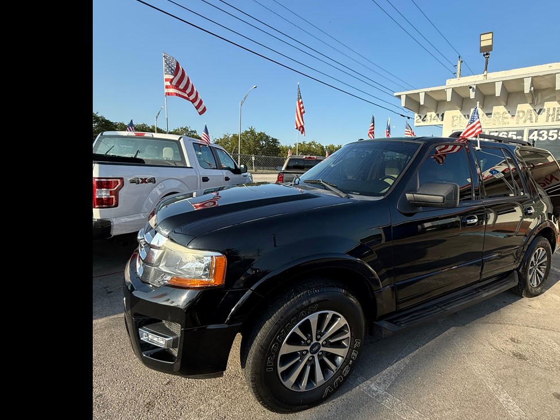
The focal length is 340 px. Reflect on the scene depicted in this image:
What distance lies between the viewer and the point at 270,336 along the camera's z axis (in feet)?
7.23

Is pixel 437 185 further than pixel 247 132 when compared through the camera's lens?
No

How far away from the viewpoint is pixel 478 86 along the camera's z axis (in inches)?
385

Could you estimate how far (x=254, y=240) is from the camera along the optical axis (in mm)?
2208

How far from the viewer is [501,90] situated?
927 cm

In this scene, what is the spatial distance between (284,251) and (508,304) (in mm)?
3301

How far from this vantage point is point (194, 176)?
6.83 m

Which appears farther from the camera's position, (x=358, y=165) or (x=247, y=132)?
(x=247, y=132)

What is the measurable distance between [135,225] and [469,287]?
4.77m

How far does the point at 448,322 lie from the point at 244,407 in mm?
2238

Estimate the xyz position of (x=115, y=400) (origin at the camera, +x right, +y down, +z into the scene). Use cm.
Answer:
(-111, 132, 270)

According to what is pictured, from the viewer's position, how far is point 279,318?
2.21 m

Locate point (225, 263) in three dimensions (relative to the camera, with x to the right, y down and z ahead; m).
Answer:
(-0.31, 0.32, 2.16)

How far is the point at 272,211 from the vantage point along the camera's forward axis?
2408 millimetres

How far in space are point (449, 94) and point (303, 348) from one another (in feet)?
36.2

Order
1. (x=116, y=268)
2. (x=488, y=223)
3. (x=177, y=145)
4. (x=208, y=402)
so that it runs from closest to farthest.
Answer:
(x=208, y=402)
(x=488, y=223)
(x=116, y=268)
(x=177, y=145)

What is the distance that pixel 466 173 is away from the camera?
3165 millimetres

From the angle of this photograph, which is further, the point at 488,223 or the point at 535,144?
the point at 535,144

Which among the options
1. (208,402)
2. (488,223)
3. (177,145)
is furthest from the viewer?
(177,145)

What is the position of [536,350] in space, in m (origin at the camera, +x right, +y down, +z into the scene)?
(2.38, 1.32, 2.79)

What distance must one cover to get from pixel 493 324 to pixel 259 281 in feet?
9.09

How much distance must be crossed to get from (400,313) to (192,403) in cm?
166

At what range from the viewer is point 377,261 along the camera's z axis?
2.48m
